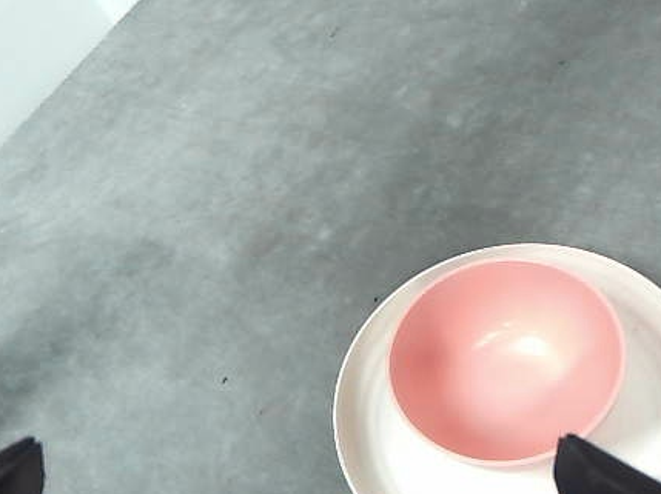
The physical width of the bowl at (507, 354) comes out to 11.9 cm.
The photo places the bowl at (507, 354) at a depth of 42.5 cm.
